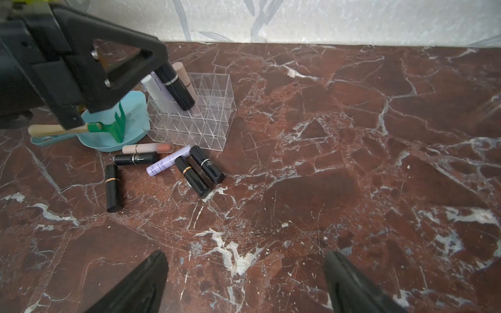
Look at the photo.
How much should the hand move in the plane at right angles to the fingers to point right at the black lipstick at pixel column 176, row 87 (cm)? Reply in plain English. Needs 8.2 cm to the left and 6.4 cm up to point at the black lipstick at pixel column 176, row 87.
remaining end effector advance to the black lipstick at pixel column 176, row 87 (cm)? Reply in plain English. It's 15.7 cm.
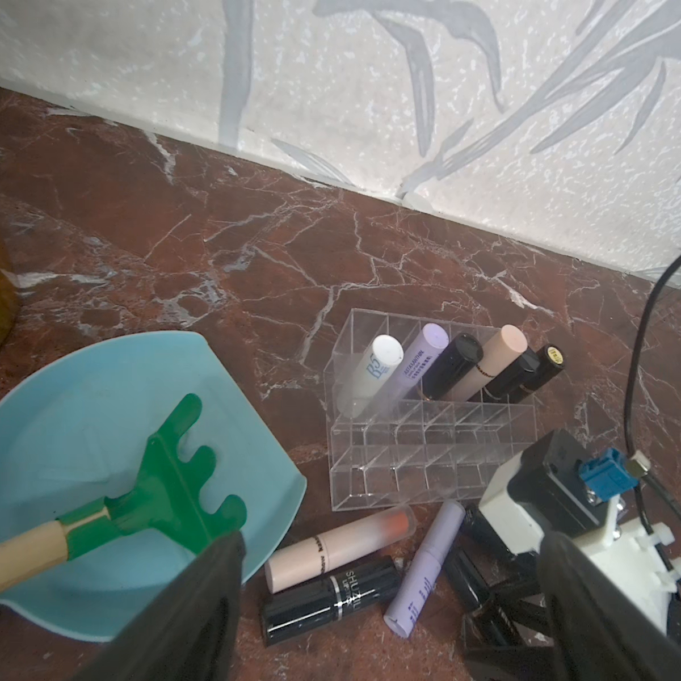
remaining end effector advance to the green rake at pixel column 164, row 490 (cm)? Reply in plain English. It's 8.2 cm.
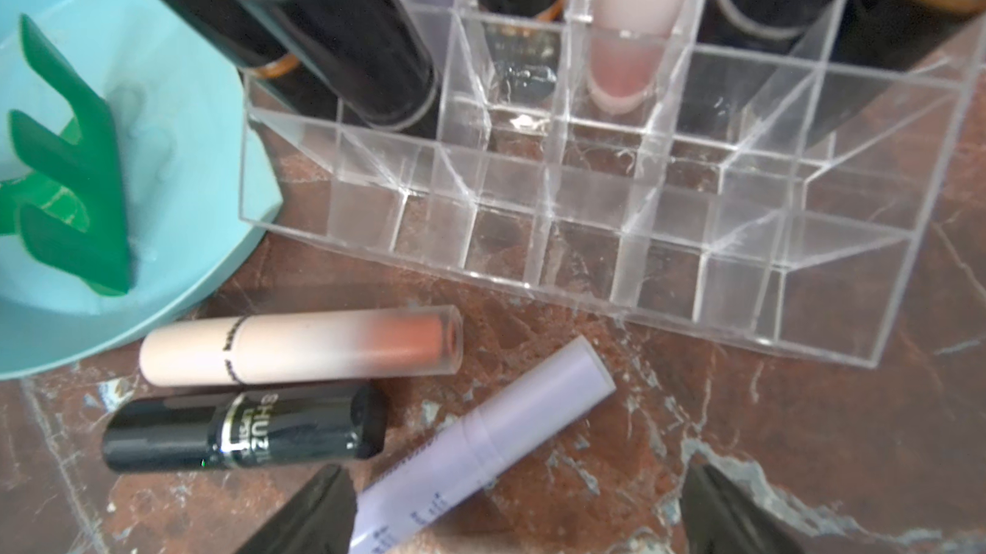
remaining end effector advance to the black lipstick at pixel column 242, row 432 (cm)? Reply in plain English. It's 1.5 cm.
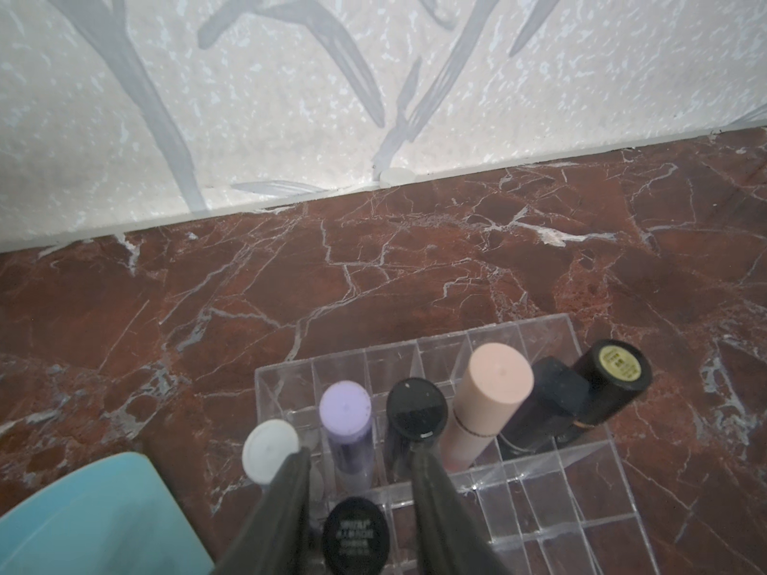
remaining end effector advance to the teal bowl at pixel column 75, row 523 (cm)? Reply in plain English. It's 3.6 cm.
